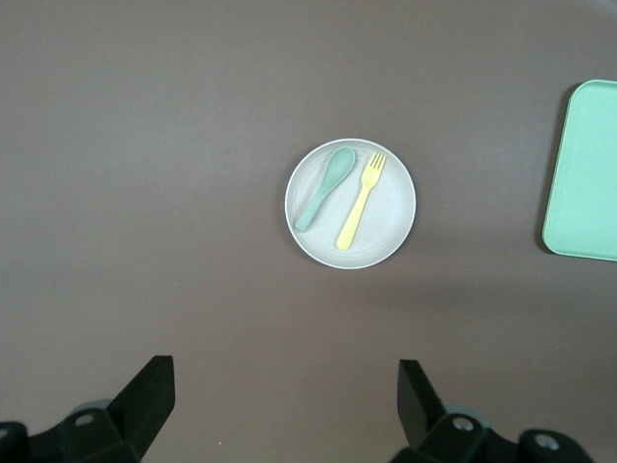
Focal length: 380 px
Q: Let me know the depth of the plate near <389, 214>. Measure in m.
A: I'd estimate 0.592 metres.
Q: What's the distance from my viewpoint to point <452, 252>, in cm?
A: 59.7 centimetres, roughly.
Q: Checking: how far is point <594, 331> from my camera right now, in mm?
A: That's 603 millimetres.
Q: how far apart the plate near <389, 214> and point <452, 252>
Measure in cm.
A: That's roughly 11.7 centimetres.
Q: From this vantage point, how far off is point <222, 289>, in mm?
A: It's 607 millimetres away.
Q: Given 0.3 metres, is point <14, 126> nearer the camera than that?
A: no
